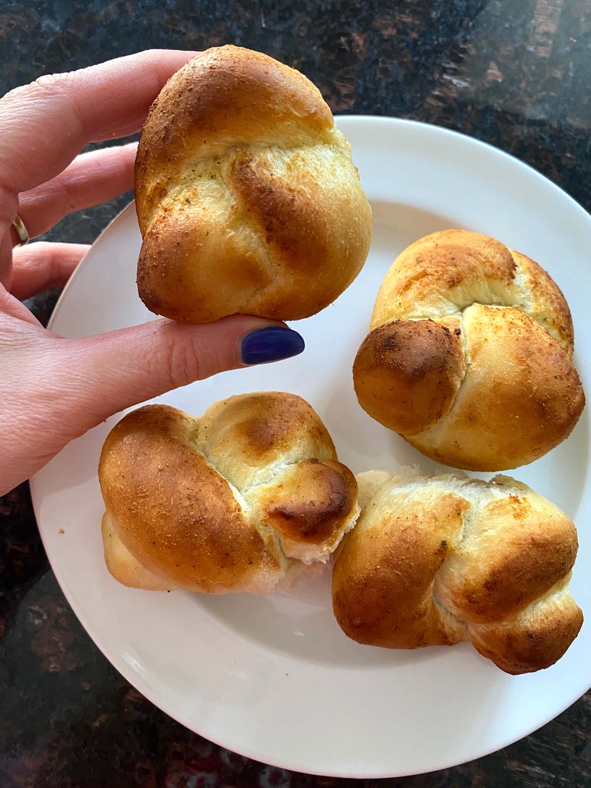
By my estimate, the baked bread roll at x=244, y=193 is 21.3 cm from the camera.
Checking the point at x=31, y=655 against the point at x=226, y=469, the farther from the camera turns out to be the point at x=31, y=655.
Measured from the camera, the point at x=265, y=417 is 25.4 cm away.
By my estimate, the point at x=456, y=351 is 25.3 cm from the camera.
Measured point to point, the point at x=31, y=655 and the baked bread roll at x=244, y=193 are 18.5 cm apart.
Measured in 3D, the distance from the point at x=265, y=417 to the point at x=226, y=469 is 2.0 cm.
